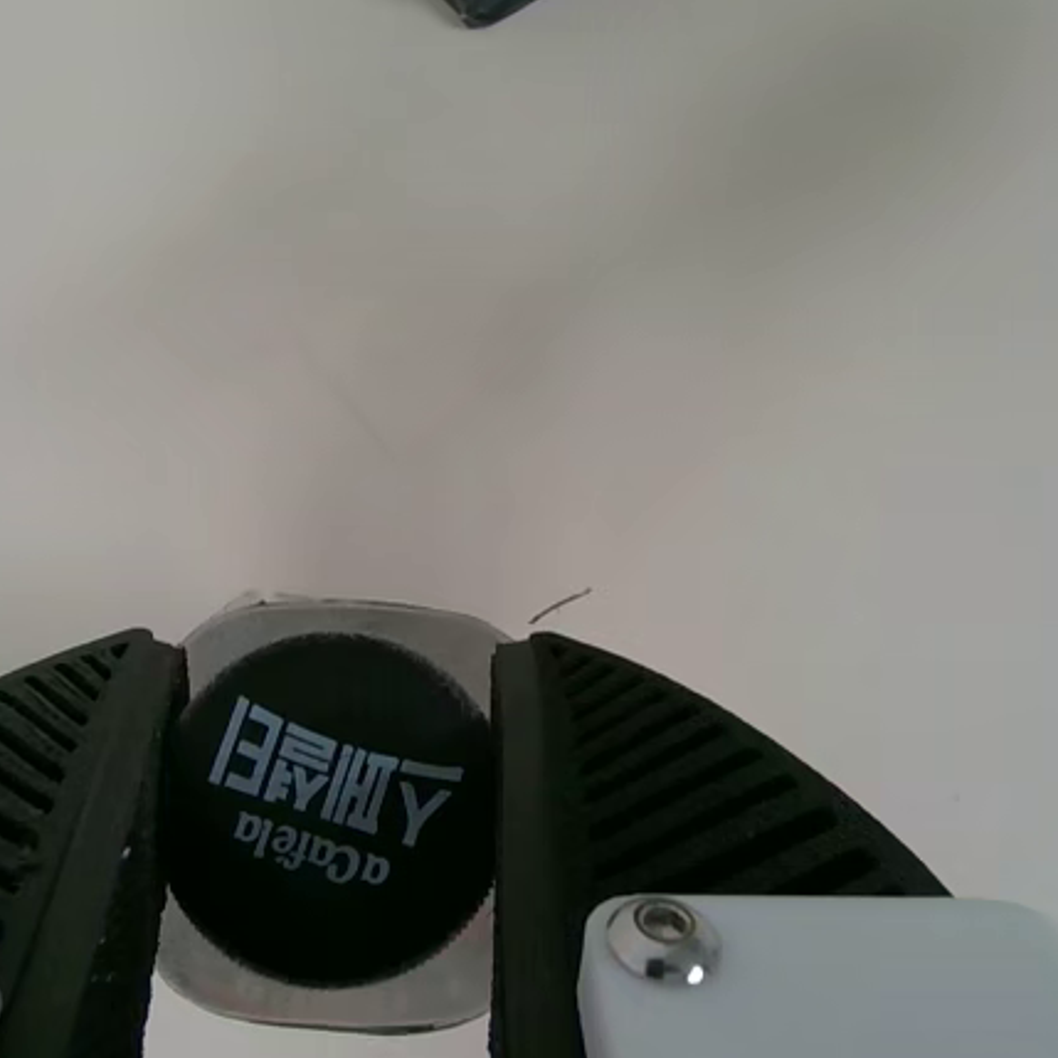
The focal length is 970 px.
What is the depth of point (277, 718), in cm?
10.7
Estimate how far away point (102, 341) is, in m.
0.305
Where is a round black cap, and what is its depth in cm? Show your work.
Location: (334, 763)
Endpoints: (329, 635), (329, 985)
Size in pixels = 985 - 635 = 350 px
Actual size ≈ 3.8 cm
Depth = focal length × actual size / size in pixels = 970 × 3.8 / 350 = 10.5 cm
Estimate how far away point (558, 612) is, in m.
0.296
